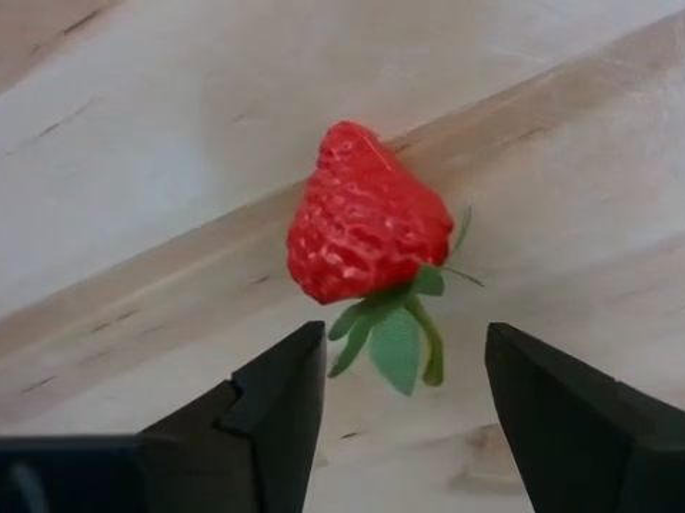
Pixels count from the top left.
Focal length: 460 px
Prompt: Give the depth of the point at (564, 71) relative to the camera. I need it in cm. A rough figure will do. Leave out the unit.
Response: 9

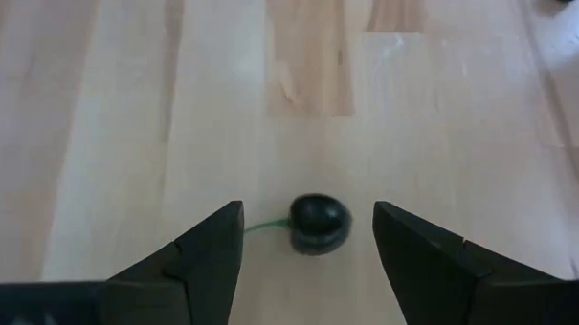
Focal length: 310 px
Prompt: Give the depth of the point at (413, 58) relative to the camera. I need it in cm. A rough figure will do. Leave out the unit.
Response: 16

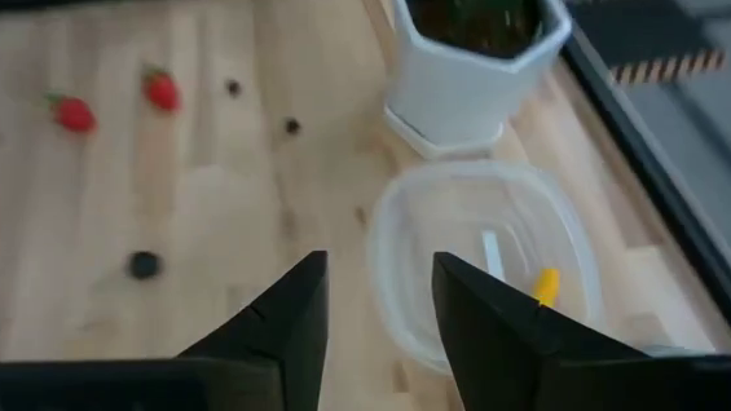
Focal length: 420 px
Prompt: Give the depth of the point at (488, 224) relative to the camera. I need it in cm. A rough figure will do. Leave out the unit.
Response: 39

